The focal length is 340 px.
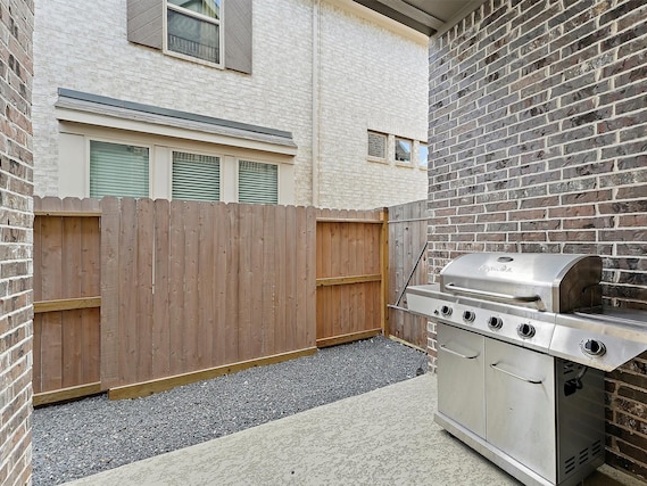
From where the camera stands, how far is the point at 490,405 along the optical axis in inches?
83.9

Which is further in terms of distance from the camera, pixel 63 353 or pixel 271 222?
pixel 271 222

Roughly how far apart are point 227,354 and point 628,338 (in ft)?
11.2

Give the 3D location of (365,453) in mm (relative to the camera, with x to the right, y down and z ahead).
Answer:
(280, 1407, 2286)

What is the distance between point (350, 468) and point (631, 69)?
2.93 meters

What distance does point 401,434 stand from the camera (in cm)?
250

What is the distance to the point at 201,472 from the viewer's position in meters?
2.14

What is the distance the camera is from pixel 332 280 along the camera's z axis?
4.73 metres

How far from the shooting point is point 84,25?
4.70 m

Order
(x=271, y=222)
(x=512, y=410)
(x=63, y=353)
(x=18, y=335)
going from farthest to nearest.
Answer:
(x=271, y=222) > (x=63, y=353) > (x=512, y=410) > (x=18, y=335)

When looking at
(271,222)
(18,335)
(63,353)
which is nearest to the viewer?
(18,335)

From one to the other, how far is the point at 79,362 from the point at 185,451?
1.58 meters

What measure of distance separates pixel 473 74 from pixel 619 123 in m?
1.35

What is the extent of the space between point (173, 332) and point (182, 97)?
12.2ft

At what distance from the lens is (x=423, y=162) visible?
325 inches

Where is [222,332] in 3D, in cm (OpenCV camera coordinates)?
(-111, 99, 376)

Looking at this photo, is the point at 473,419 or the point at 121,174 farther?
the point at 121,174

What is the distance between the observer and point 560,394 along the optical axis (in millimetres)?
1813

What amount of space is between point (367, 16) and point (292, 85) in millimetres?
2486

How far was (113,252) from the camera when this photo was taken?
324 cm

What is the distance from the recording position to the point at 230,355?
12.5ft

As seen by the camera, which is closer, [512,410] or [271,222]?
[512,410]

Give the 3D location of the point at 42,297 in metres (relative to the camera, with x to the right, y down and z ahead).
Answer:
(-2.49, 0.48, 3.04)
